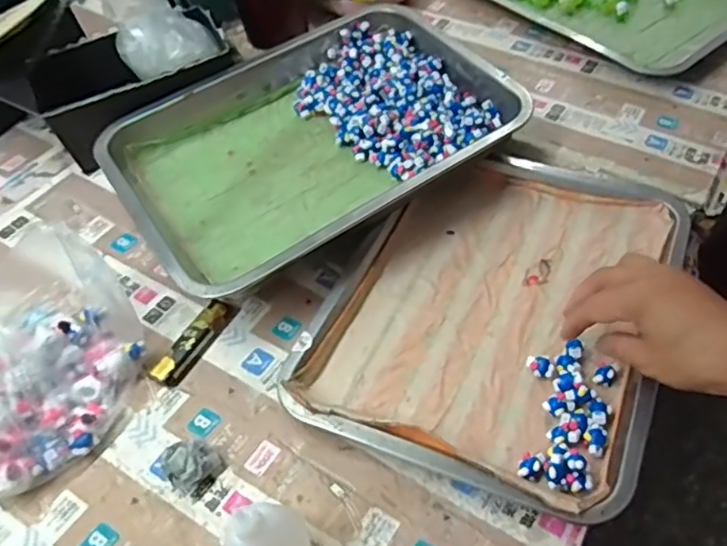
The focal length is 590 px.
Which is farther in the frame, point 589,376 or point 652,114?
point 652,114

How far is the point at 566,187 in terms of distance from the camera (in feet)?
1.757

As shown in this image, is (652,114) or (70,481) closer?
(70,481)

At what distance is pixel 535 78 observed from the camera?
62.9cm

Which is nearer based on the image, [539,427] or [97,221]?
[539,427]

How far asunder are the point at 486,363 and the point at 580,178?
0.207 m

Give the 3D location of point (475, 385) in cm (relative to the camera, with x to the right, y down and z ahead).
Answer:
(8.5, 8.5, 43.9)

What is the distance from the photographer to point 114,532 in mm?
411

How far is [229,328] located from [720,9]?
0.636 metres

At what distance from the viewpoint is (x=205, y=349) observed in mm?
492

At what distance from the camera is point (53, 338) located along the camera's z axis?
18.72 inches

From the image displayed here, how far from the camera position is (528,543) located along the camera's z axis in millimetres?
365

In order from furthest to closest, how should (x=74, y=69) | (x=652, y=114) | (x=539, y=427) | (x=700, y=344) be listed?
(x=74, y=69)
(x=652, y=114)
(x=539, y=427)
(x=700, y=344)

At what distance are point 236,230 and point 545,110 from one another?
0.324m

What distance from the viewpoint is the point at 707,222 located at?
0.486 metres

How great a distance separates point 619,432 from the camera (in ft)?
1.265

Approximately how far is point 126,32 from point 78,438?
1.217 feet

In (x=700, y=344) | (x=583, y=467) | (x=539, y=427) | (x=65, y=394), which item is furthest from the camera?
(x=65, y=394)

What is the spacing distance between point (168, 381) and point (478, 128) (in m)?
0.340

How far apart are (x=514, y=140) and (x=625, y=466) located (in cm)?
33.0

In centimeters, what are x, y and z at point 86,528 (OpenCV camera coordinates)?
(-17.7, 16.7, 41.5)

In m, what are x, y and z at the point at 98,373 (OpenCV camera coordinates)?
(-0.188, 0.074, 0.463)

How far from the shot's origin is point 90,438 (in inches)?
17.47
